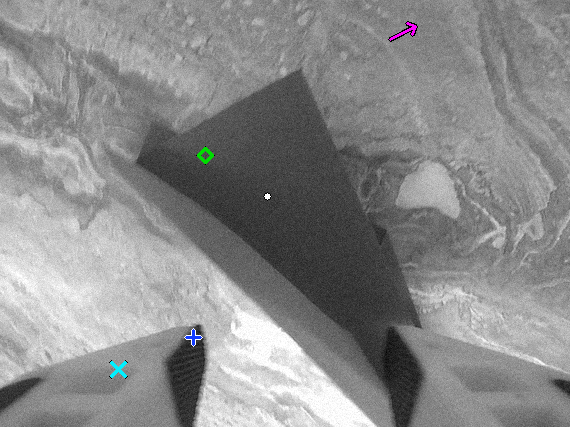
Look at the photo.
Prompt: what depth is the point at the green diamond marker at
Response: 0.12 metres

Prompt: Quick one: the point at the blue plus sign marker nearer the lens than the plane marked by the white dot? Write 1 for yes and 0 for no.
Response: 1

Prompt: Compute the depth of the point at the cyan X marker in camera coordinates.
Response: 0.07 metres

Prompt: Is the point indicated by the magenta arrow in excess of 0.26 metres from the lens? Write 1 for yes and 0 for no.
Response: 0

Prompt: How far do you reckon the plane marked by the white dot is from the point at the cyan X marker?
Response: 0.07 metres

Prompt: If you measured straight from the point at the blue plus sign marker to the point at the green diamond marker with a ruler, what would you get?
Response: 0.06 metres

